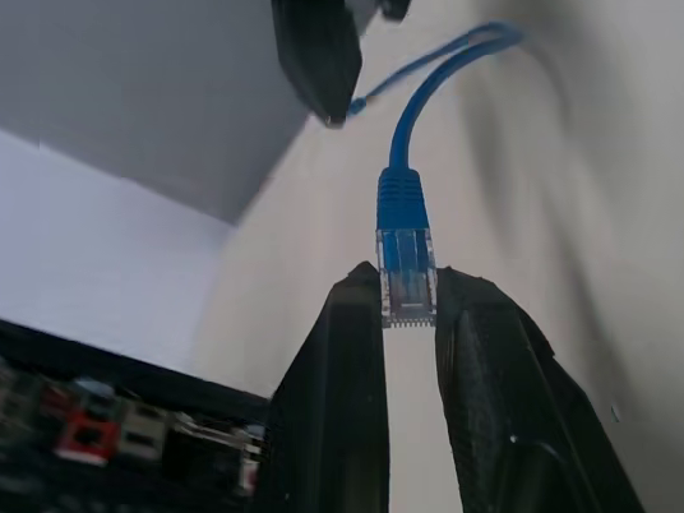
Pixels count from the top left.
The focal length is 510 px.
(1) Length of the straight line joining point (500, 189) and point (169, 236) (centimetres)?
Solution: 74.0 cm
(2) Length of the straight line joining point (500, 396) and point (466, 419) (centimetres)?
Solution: 1.2 cm
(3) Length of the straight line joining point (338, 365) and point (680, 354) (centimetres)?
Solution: 10.5 cm
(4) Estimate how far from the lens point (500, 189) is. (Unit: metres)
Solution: 0.220 m
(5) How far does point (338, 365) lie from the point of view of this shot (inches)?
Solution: 2.7 in
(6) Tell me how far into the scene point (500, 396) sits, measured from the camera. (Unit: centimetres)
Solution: 6.3 cm
